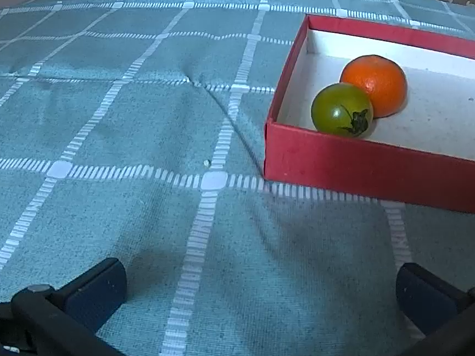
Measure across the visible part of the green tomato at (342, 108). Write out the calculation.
Actual size ≈ 3.4 cm
Opposite edges: (312, 104), (372, 113)
Size in pixels = √((372 − 312)² + (113 − 104)²) = 61 px
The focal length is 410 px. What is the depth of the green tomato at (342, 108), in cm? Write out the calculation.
Distance = focal length × actual size / size in pixels = 410 × 3.4 / 61 = 22.9 cm
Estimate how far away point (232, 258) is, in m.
0.168
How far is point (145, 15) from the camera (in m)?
0.435
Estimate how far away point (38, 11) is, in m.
0.464
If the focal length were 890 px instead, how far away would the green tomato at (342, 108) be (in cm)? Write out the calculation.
Distance = focal length × actual size / size in pixels = 890 × 3.4 / 61 = 49.6 cm
